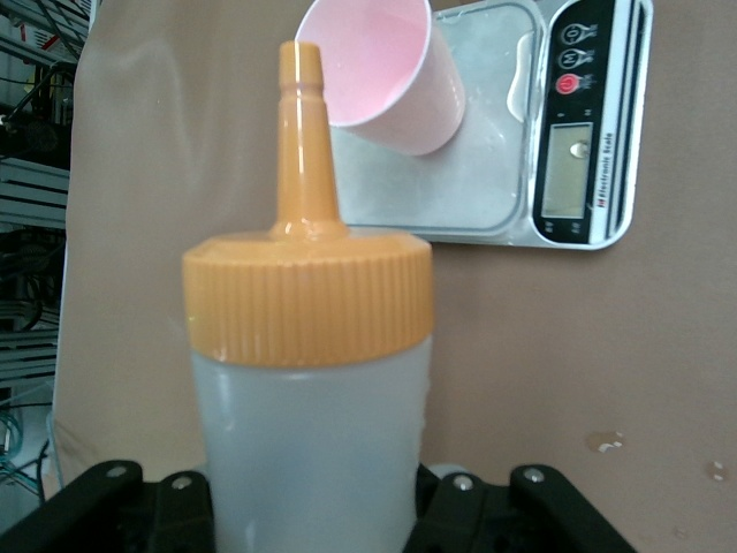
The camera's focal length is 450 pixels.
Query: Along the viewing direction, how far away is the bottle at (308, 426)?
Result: roughly 0.083 m
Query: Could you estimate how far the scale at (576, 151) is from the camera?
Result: roughly 0.253 m
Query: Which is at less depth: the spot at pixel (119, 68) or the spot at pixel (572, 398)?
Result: the spot at pixel (572, 398)
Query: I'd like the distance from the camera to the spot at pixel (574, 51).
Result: roughly 0.256 m
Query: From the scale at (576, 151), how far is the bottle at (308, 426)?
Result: roughly 0.235 m
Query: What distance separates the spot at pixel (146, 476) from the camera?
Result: roughly 0.468 m
